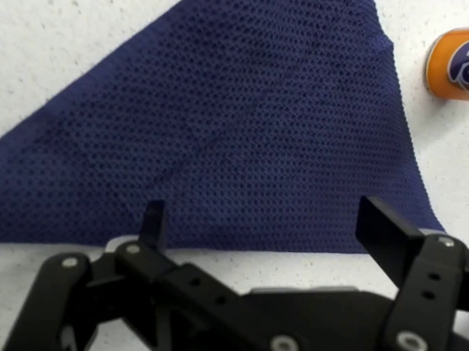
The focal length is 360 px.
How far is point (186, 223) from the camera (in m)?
0.253
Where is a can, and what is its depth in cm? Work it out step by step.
Position in the image: (464, 69)
Edges: (464, 28), (464, 100)
Span in pixels = 100 − 28 = 72 px
Physical span ≈ 5.4 cm
Depth = focal length × physical span / span in pixels = 360 × 5.4 / 72 = 27.0 cm
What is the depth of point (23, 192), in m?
0.207
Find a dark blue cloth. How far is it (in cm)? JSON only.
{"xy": [234, 118], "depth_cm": 24.6}
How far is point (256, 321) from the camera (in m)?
0.074
